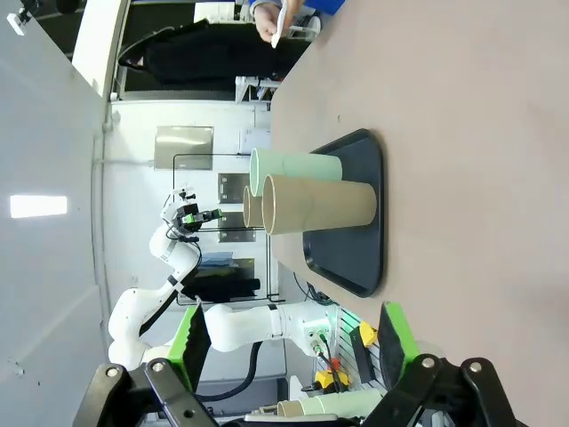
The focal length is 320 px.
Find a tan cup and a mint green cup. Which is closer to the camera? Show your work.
Tan cup: at (297, 204), depth ≈ 42.2 cm
Mint green cup: at (268, 162), depth ≈ 52.7 cm
Comparison: 42.2 < 52.7
Closer: tan cup
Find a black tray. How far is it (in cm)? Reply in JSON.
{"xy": [347, 255], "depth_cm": 55.6}
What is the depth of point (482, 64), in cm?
25.1
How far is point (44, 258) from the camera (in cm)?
225.5
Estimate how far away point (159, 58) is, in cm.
203.2
